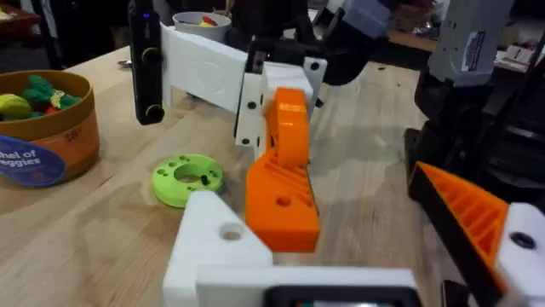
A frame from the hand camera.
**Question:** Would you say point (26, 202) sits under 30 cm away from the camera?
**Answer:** no

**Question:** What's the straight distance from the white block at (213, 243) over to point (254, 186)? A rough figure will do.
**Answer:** 5 cm

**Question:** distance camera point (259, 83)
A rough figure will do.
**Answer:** 26 cm

